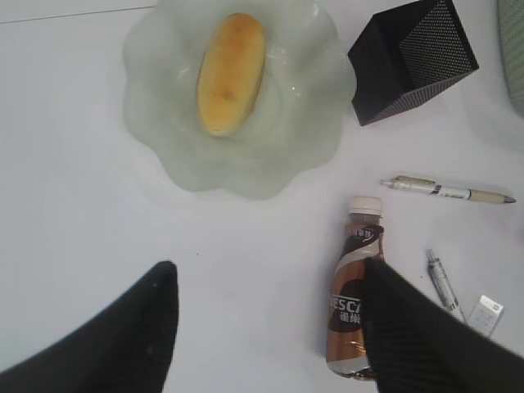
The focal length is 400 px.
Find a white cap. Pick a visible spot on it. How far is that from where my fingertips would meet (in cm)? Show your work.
Where the fingertips would meet: at (269, 289), depth: about 12.0 cm
White cap: at (363, 205), depth: about 38.6 cm
Ahead = object depth - fingertip depth = 38.6 - 12.0 = 26.6 cm
Right of the fingertips: about 9.4 cm
Down from the fingertips: about -1.1 cm
Distance = sqrt(ahead^2 + right^2 + down^2) = sqrt(26.6^2 + 9.4^2 + (-1.1)^2) = 28.2 cm
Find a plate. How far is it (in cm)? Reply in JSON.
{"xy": [290, 135], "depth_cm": 42.0}
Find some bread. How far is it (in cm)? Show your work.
Location: (230, 79)
Edge pixels: (202, 67), (260, 82)
Size in pixels = sqrt((260 - 202)^2 + (82 - 67)^2) = 60 px
Real size: about 5.6 cm
Depth = focal length * real size / size in pixels = 400 * 5.6 / 60 = 37.3 cm
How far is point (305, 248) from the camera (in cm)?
41.7
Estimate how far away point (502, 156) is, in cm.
44.5
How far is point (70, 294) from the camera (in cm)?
39.3
